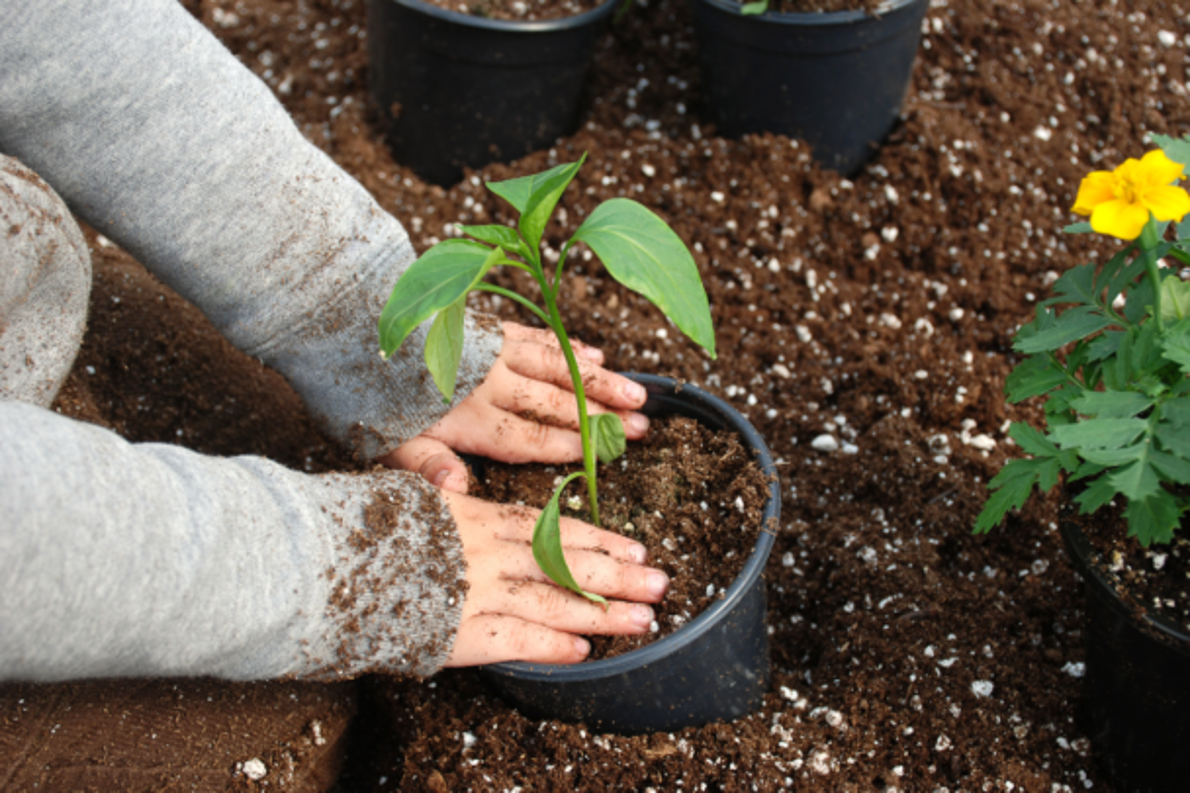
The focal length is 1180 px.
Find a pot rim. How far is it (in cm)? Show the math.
Position in the image: (711, 611)
Edge pixels: (601, 678), (754, 427)
Size in the image = sqrt((754 - 601)^2 + (678 - 427)^2) = 294 px
Actual size ≈ 15.1 cm
Distance = focal length * actual size / size in the image = 1180 * 15.1 / 294 = 60.6 cm
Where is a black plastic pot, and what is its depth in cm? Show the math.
Position in the image: (684, 656)
Edge pixels: (621, 731), (758, 437)
Size in the image = sqrt((758 - 621)^2 + (731 - 437)^2) = 324 px
Actual size ≈ 17.6 cm
Distance = focal length * actual size / size in the image = 1180 * 17.6 / 324 = 64.1 cm
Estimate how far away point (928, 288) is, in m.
0.93
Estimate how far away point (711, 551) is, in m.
0.66
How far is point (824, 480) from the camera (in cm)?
81.0
